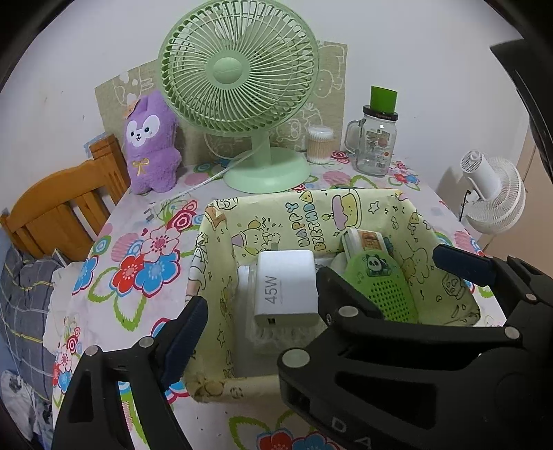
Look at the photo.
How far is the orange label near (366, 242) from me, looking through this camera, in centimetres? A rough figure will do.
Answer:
20 centimetres or so.
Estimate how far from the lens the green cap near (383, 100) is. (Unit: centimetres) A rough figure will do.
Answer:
About 29 centimetres from the camera.
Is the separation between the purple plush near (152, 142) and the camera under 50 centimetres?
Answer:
Yes.
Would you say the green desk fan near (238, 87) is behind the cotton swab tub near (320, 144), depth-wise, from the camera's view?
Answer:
No.
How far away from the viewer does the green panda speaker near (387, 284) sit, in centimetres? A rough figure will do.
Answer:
Its depth is about 17 centimetres.
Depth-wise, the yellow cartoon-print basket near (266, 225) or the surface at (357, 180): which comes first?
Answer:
Closer: the yellow cartoon-print basket near (266, 225)
